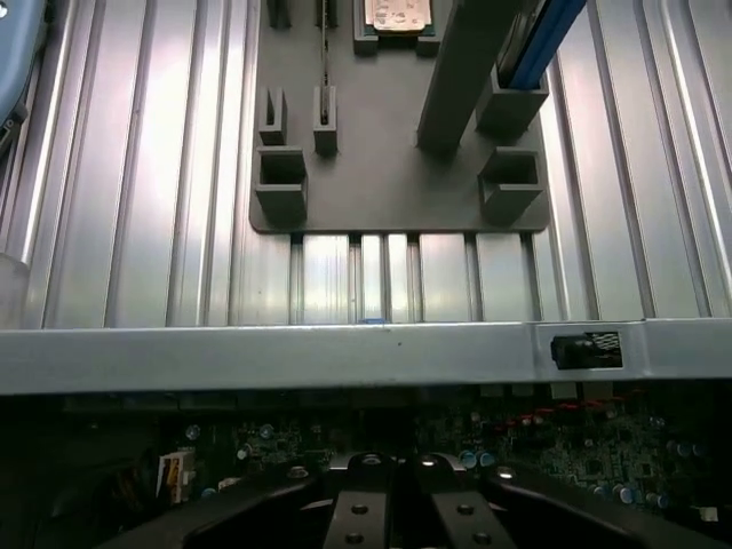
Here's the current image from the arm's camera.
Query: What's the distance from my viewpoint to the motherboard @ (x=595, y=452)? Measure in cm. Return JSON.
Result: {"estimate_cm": 25.9}
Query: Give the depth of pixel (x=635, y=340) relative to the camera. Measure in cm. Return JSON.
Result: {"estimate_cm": 12.5}
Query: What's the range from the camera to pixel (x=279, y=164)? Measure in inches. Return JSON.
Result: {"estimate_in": 11.3}
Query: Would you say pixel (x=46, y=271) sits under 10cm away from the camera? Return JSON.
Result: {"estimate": false}
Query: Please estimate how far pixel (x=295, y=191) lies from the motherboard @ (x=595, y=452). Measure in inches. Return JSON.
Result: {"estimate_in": 9.2}
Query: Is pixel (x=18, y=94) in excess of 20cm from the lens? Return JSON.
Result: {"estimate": true}
